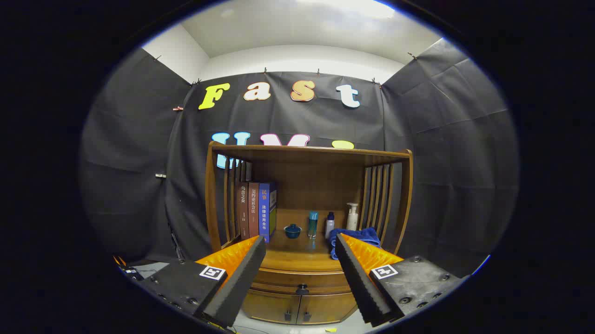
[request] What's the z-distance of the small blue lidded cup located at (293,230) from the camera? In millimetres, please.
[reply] 603
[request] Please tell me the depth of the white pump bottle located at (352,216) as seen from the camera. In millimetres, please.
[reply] 596
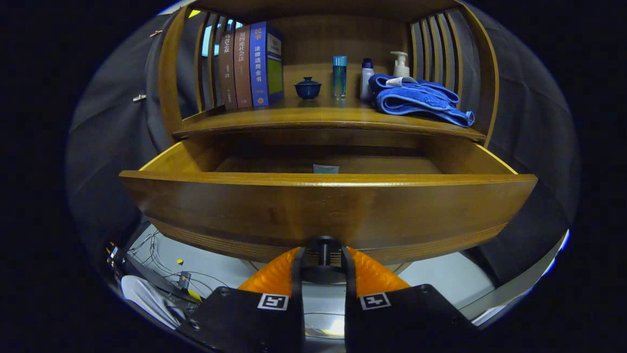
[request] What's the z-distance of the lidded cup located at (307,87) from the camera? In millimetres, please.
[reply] 394
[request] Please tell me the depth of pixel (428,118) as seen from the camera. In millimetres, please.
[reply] 244
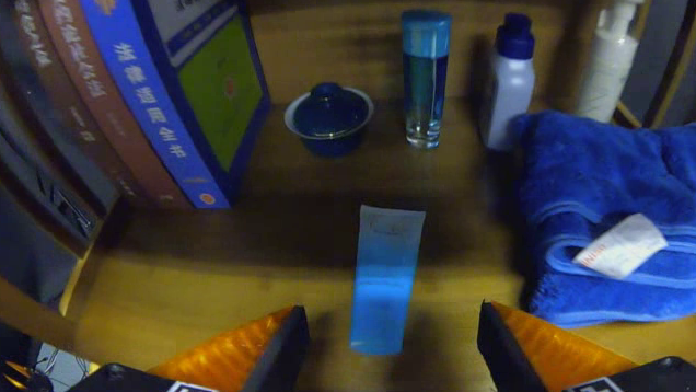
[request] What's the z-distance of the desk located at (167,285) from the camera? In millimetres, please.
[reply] 254
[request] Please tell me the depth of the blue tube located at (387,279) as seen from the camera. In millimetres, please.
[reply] 232
